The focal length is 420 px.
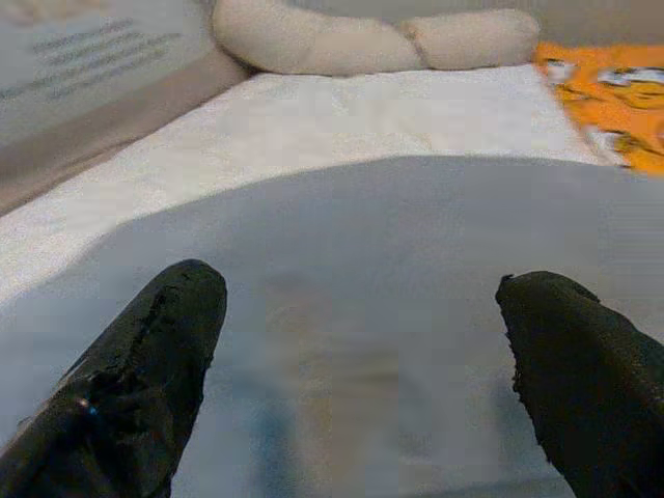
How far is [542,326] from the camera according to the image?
0.282 ft

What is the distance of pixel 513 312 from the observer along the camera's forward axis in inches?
3.86

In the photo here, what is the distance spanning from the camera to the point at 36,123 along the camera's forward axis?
1.923ft

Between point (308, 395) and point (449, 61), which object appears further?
point (449, 61)

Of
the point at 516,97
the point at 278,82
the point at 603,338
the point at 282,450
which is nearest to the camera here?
the point at 603,338

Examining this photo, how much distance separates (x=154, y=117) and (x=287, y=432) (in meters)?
0.767

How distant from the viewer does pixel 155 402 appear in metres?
0.066

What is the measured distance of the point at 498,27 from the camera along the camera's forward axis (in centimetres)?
89.8

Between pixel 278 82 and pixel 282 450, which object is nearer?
pixel 282 450

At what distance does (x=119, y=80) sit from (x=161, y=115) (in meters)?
0.095

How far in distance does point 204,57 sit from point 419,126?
20.73 inches

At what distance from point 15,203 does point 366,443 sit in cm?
62.6

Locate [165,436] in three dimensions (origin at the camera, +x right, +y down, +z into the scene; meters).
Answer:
(-0.027, 0.031, 0.067)

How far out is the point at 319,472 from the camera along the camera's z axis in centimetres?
13.7

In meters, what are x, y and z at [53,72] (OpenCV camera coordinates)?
(-0.409, -0.250, 0.611)

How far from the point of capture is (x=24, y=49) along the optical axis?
58.0 centimetres

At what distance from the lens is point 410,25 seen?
97.3 cm

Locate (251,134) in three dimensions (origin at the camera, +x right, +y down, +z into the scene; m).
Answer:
(-0.139, -0.185, 0.715)

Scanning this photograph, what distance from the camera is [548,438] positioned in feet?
0.268

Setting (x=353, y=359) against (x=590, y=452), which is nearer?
(x=590, y=452)

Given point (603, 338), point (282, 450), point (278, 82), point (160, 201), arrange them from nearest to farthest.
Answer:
point (603, 338)
point (282, 450)
point (160, 201)
point (278, 82)

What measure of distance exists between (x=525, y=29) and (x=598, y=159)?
51.2cm

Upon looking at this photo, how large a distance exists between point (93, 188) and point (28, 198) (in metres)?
0.084
